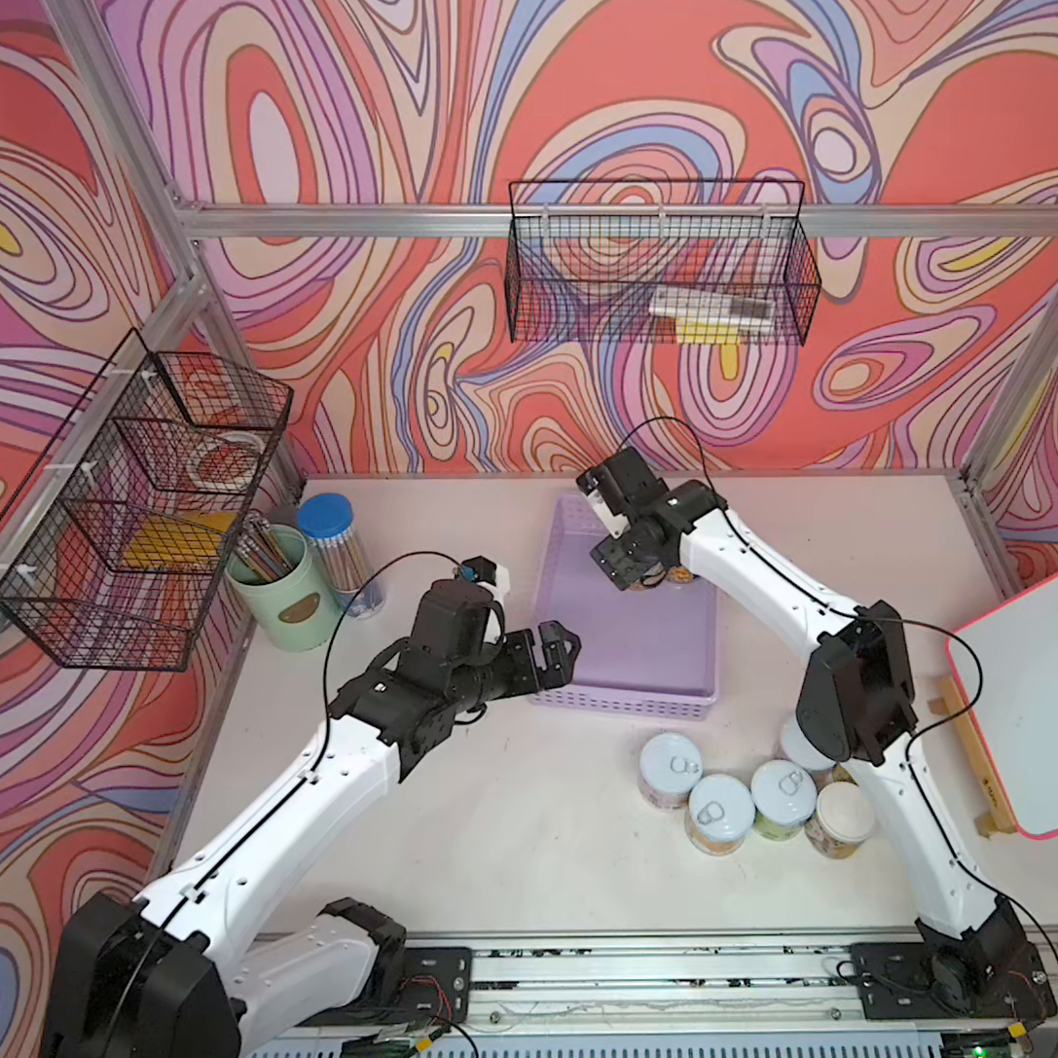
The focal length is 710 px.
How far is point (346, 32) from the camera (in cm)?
77.5
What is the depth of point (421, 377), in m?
1.117
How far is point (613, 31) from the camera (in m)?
0.778
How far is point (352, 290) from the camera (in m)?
1.000
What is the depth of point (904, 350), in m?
1.088
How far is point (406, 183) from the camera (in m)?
0.898
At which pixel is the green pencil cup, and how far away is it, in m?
(271, 569), 0.934 m
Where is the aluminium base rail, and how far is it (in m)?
(673, 1016), 0.744 m
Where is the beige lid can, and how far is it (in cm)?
(845, 815), 79.8 cm
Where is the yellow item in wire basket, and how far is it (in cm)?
(160, 542), 72.8 cm
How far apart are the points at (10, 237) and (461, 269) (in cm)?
48.7
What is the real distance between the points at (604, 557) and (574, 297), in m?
0.391
